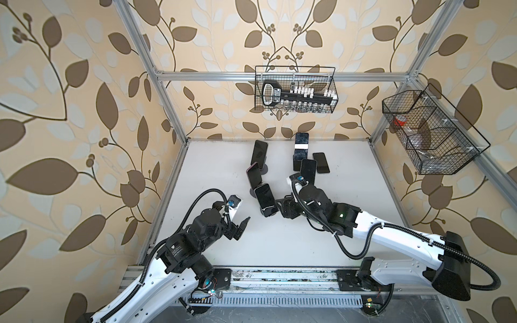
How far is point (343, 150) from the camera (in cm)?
118.7
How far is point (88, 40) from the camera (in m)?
0.617
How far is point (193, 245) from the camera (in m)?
0.537
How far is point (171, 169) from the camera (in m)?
1.146
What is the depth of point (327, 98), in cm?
84.1
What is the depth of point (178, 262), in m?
0.481
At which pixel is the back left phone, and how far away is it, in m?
(260, 149), 1.001 m
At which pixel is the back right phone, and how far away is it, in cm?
(301, 139), 103.0 cm
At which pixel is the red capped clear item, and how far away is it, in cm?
(400, 120), 89.3 cm
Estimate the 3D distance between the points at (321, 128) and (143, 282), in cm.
107.0
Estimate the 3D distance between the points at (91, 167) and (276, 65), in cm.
80.5
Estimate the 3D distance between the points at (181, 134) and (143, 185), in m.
0.424
